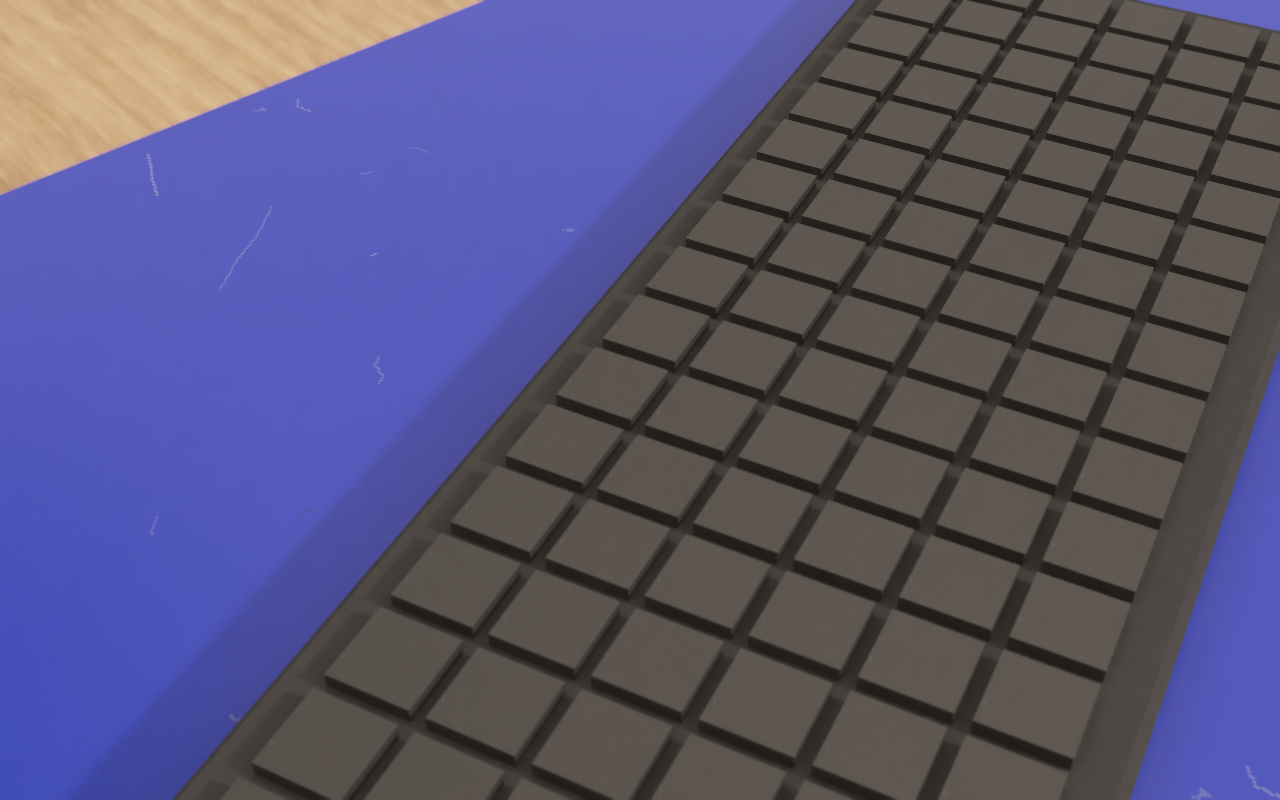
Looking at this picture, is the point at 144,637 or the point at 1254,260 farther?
the point at 1254,260

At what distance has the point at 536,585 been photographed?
273 millimetres

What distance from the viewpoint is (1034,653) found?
26.5 cm

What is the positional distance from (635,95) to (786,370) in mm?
132

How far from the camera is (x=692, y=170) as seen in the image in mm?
398

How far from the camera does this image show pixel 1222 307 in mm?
330

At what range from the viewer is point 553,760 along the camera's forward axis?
0.809 ft

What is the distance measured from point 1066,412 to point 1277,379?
0.206ft

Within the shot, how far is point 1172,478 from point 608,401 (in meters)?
0.104

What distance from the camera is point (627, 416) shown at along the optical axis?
30.5cm

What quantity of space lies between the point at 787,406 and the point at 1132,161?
12.0 cm

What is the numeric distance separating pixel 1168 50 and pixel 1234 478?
15.7cm

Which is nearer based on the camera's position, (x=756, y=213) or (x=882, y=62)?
(x=756, y=213)

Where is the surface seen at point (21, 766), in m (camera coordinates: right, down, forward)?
(-0.101, 0.060, 0.266)

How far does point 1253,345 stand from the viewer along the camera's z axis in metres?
0.326

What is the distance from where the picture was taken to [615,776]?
24.5 cm

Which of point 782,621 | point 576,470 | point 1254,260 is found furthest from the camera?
point 1254,260

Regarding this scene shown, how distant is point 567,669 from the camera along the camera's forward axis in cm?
26.1

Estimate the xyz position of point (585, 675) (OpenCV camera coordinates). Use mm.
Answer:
(-9, 45, 263)

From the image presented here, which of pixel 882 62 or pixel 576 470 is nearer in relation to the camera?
pixel 576 470

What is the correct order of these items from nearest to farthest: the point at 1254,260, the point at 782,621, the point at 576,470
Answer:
the point at 782,621 → the point at 576,470 → the point at 1254,260

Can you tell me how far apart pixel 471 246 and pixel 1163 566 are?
0.172m

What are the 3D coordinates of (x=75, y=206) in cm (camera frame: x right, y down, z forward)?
(-13.4, -4.6, 38.7)
